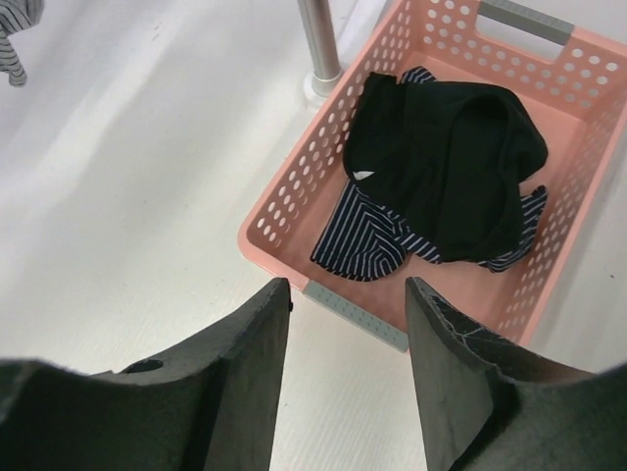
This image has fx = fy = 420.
Which is the shorter reach from the fingertips, the basket at x=579, y=88 or the cloth at x=446, y=141?

cloth

